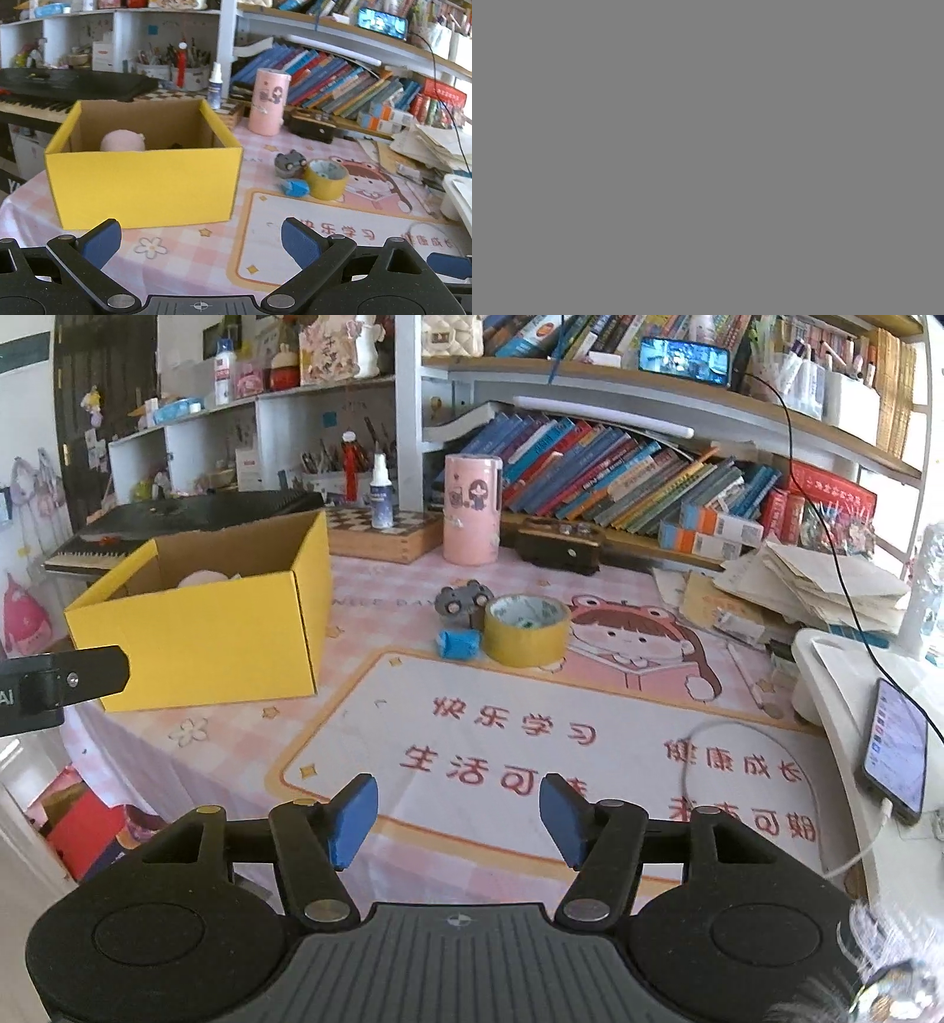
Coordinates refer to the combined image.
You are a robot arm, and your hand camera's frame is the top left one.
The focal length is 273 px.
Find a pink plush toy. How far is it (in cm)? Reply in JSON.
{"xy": [123, 141], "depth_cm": 43.0}
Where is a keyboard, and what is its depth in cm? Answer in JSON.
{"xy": [55, 90], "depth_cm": 80.2}
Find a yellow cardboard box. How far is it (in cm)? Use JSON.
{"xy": [143, 185], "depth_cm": 32.0}
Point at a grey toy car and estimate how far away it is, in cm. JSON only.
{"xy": [289, 161], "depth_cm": 48.1}
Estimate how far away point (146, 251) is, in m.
0.32
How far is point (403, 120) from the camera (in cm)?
68.2
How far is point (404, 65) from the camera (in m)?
0.73
